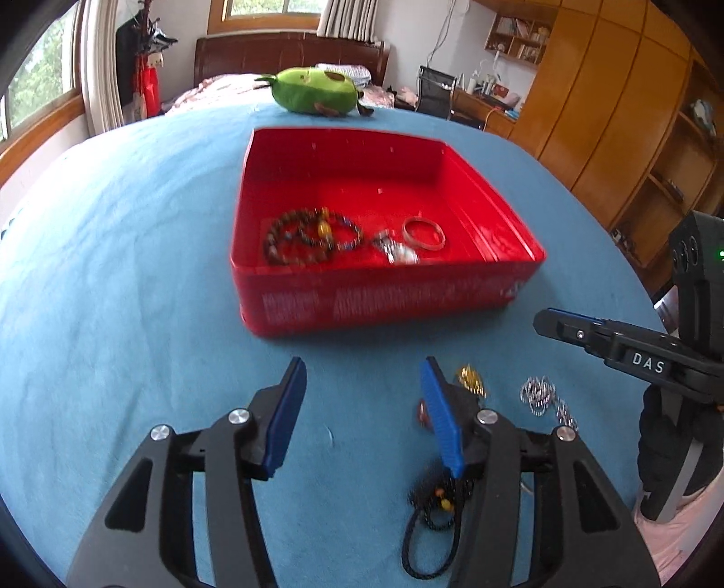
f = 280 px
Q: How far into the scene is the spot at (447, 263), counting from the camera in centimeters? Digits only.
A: 16.7
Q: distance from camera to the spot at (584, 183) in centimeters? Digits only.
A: 122.7
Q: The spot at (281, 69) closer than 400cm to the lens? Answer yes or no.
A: yes
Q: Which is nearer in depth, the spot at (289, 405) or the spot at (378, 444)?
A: spot at (289, 405)
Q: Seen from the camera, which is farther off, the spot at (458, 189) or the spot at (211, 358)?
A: spot at (458, 189)
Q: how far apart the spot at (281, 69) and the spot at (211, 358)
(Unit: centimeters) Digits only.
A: 273.2
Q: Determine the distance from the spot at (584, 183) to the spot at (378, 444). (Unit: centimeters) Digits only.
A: 192.6
